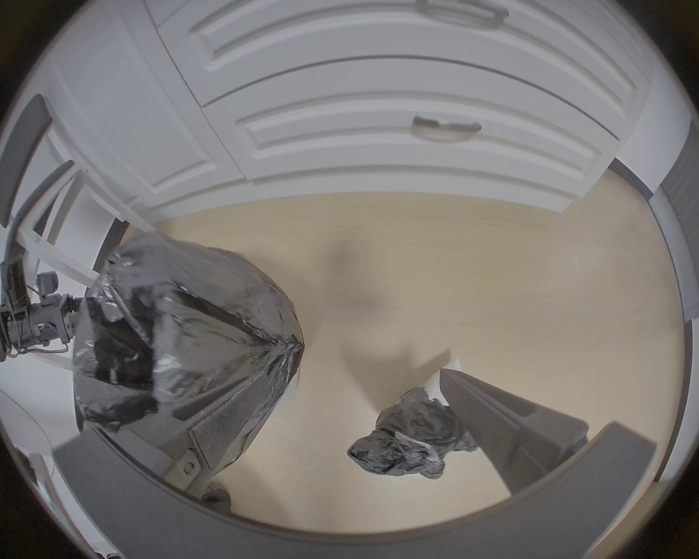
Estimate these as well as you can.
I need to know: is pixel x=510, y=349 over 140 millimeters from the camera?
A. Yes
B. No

A.

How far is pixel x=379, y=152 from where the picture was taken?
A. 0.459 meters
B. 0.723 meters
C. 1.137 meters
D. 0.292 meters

D.

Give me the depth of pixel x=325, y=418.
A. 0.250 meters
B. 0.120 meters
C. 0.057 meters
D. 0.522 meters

A.

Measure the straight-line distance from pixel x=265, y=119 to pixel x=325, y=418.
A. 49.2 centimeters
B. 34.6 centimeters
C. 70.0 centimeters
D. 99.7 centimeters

A.

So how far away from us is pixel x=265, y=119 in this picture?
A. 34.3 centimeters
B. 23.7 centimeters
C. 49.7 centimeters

B.

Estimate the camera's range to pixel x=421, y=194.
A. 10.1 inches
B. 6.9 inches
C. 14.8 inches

C.

